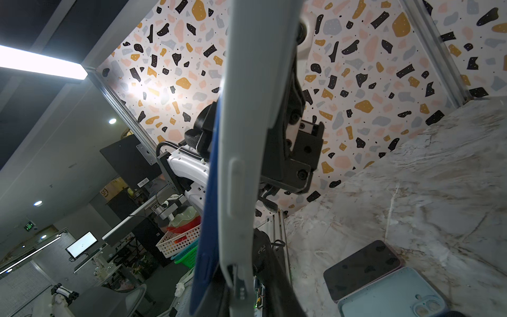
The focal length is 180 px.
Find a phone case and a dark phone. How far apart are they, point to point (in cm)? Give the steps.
Phone case: pixel (400, 295), depth ≈ 29.3 cm
Dark phone: pixel (374, 261), depth ≈ 35.8 cm
Offset in the image plane ≈ 1.7 cm
Depth offset = 35.8 - 29.3 = 6.5 cm
Total distance = √(offset in the image plane² + depth offset²) = √(1.7² + 6.5²) = 6.7 cm
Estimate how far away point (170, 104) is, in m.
0.751
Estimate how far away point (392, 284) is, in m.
0.312
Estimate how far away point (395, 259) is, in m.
0.334
